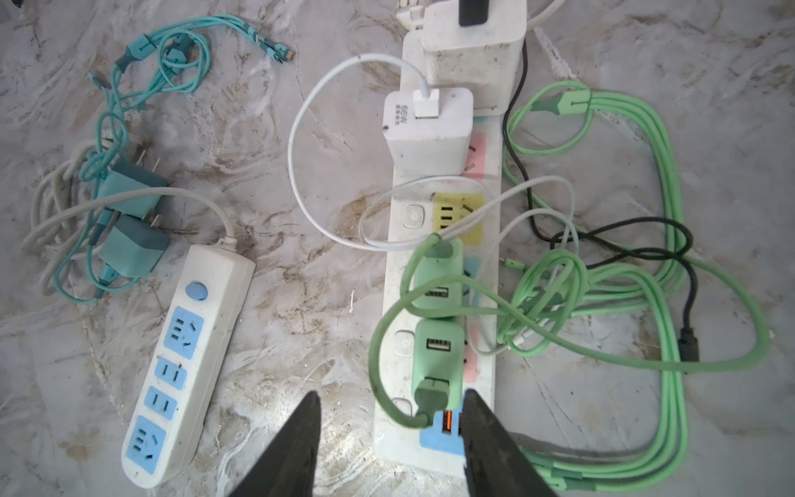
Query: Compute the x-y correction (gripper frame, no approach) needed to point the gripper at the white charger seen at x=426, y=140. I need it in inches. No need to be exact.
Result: 1 right and 3 up
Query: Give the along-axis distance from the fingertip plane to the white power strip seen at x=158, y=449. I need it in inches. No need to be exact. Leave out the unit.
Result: 3
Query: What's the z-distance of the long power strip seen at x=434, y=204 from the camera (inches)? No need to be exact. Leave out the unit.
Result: 8
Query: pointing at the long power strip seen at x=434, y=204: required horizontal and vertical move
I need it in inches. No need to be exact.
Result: 1 right and 1 up
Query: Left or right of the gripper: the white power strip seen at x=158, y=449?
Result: left
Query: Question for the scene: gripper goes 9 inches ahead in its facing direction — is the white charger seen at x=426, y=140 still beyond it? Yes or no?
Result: no
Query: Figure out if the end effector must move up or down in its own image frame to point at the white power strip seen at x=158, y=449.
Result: down
